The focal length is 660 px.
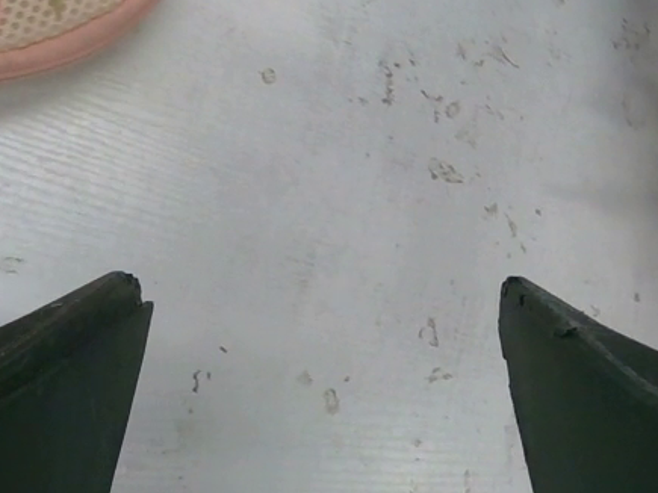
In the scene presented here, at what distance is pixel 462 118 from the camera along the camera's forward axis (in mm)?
329

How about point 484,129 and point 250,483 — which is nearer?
point 250,483

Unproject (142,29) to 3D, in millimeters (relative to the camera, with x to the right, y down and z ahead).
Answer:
(-74, -86, 256)

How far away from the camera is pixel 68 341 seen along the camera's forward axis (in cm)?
10.9

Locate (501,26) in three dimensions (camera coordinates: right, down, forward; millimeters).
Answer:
(92, -118, 342)

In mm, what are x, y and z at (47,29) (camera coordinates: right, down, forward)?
(-85, -66, 196)

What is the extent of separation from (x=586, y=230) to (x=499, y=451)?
0.434ft

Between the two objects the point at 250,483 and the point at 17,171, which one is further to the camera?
the point at 250,483

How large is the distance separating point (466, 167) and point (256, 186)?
0.376ft

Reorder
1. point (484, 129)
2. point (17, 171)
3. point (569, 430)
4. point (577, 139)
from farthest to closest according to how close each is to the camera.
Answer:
point (577, 139), point (484, 129), point (17, 171), point (569, 430)

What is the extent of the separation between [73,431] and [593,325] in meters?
0.09

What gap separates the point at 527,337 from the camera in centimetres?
12.8

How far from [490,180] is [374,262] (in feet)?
0.27

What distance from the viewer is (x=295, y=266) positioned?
286mm

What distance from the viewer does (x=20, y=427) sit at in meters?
0.10

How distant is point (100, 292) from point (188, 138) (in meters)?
0.15

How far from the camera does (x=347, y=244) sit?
0.30 meters

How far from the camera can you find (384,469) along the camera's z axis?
1.004 feet

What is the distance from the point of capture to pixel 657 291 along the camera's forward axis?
0.40 m

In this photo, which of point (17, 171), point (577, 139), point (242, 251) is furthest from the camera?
point (577, 139)

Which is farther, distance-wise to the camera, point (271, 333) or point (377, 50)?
point (377, 50)

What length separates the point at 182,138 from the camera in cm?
26.3
